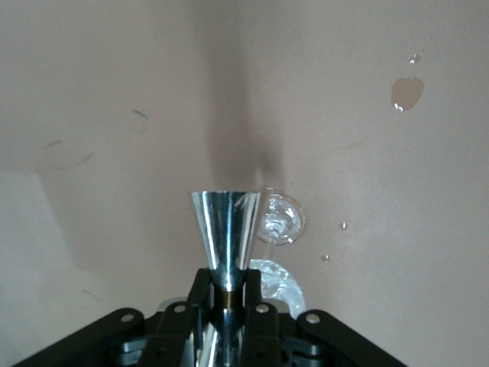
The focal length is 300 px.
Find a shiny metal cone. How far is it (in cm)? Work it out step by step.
Pixel: (226, 213)
Endpoints: (226, 191), (226, 291)
Size in the image = 291 - 191 = 100 px
Physical size ≈ 5.0 cm
Depth = focal length · physical size / size in the image = 300 · 5.0 / 100 = 15.0 cm
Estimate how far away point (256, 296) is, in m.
0.132
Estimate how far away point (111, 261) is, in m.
0.443
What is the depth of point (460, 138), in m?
0.277
